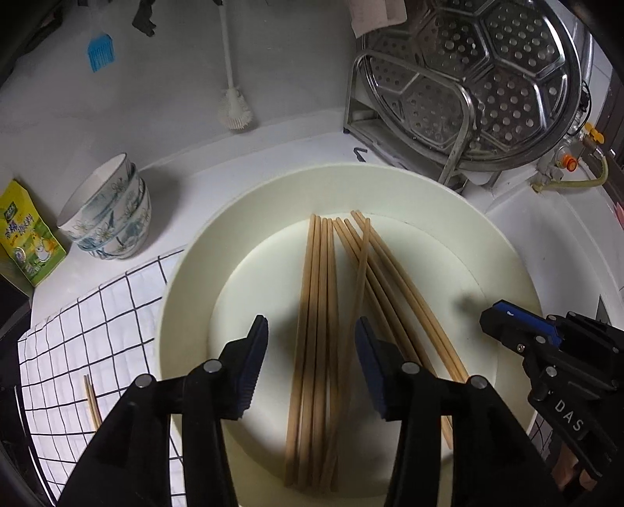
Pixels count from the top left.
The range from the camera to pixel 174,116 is 239 mm.
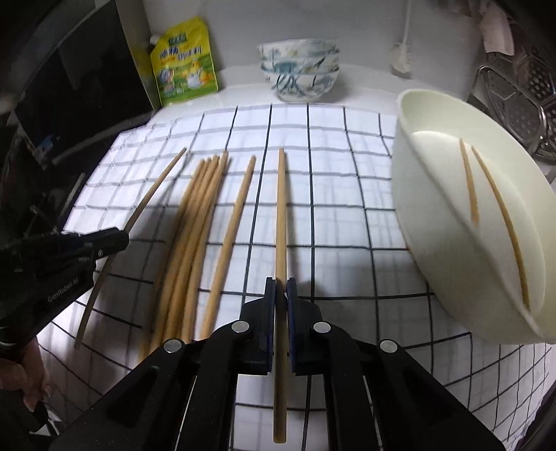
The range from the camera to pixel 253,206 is 180 mm.
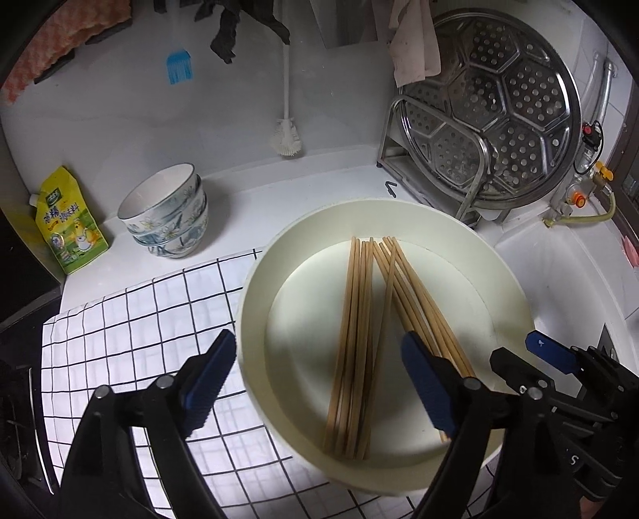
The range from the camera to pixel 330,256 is 282 mm.
